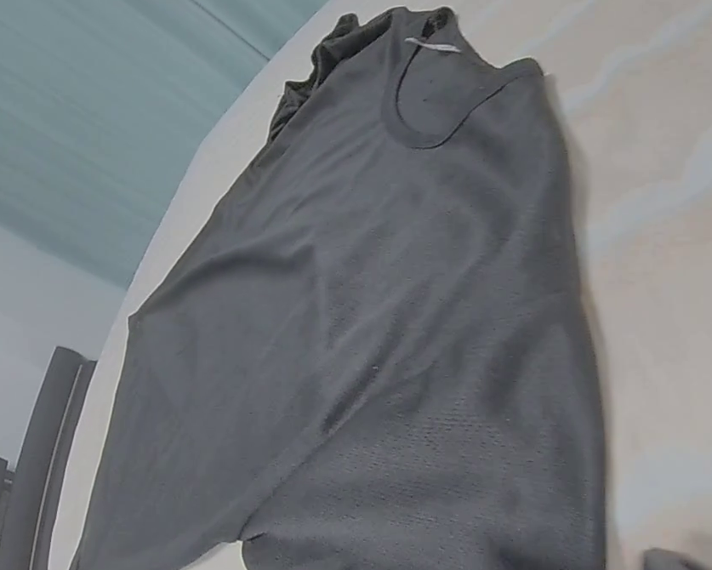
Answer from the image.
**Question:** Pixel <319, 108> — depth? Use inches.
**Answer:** Looking through the camera, pixel <319, 108> is about 16.8 in away.

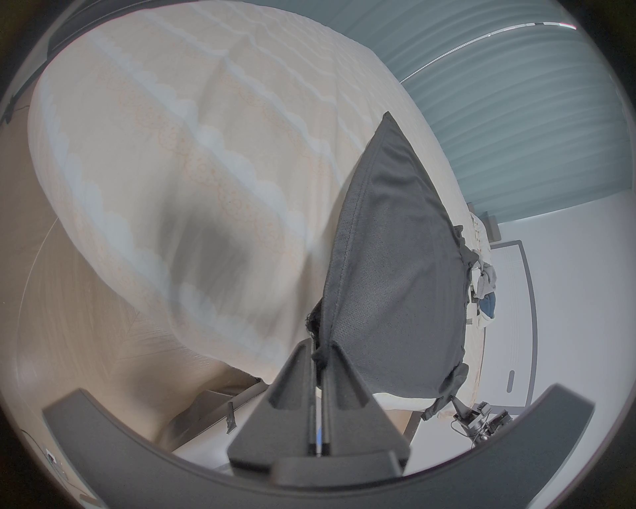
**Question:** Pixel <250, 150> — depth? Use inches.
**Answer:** Looking through the camera, pixel <250, 150> is about 3.9 in away.

